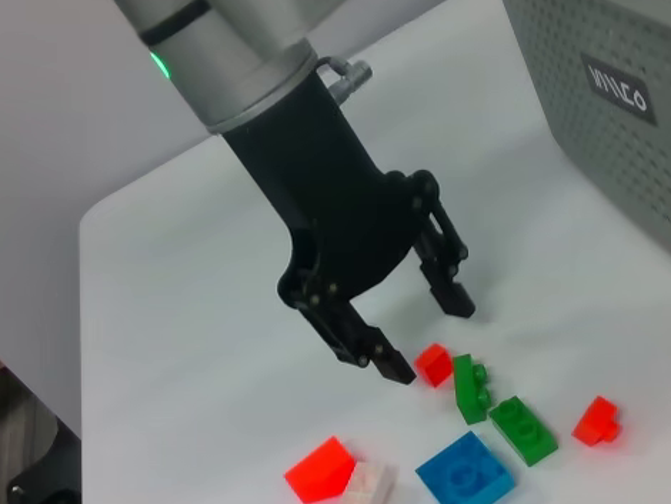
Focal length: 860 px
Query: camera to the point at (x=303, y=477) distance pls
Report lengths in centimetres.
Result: roughly 41.1 centimetres
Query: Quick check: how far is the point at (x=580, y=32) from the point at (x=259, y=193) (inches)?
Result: roughly 13.5 inches
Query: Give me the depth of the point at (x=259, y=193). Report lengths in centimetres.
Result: roughly 67.2 centimetres
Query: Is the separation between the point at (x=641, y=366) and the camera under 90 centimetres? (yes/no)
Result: yes
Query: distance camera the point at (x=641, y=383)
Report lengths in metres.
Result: roughly 0.382 metres
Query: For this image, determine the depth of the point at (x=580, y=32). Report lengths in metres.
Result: roughly 0.377 metres
